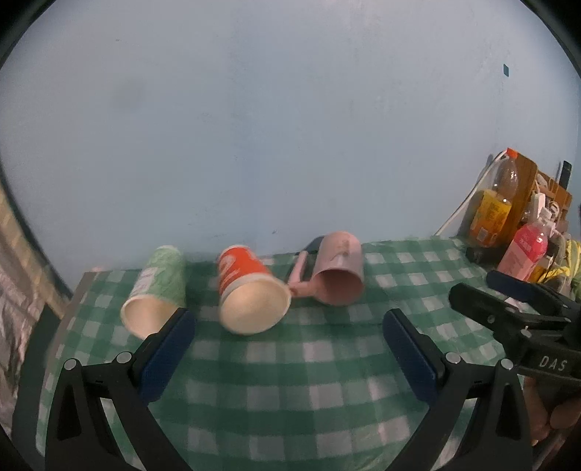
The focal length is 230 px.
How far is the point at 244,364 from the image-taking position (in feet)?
0.760

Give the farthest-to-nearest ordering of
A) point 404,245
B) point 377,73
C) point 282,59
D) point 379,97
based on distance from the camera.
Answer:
point 404,245, point 379,97, point 377,73, point 282,59

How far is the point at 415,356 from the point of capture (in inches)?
2.69

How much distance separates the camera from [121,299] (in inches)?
11.22

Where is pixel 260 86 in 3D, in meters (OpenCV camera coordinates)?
(-0.037, -0.191, 0.241)

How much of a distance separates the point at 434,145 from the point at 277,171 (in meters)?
0.291

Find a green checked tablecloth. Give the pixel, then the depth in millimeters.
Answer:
(290, 381), 217 millimeters

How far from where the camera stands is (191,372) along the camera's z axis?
21.3 cm

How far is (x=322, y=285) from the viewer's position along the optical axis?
1.046ft

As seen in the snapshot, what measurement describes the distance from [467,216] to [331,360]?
497 mm

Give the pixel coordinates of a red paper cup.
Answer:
(249,289)

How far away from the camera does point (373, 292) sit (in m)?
0.334

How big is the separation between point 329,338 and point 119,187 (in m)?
0.377

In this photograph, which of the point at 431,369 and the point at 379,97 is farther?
the point at 379,97

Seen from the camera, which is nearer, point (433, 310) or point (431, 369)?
point (431, 369)

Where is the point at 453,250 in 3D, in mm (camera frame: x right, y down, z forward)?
(375, 30, 420)

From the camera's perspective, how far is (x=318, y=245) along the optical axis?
0.411 meters

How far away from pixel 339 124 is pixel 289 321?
284 millimetres

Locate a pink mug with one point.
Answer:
[338, 270]

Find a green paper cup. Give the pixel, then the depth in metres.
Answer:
(157, 285), 0.226 metres

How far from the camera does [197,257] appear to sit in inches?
14.65
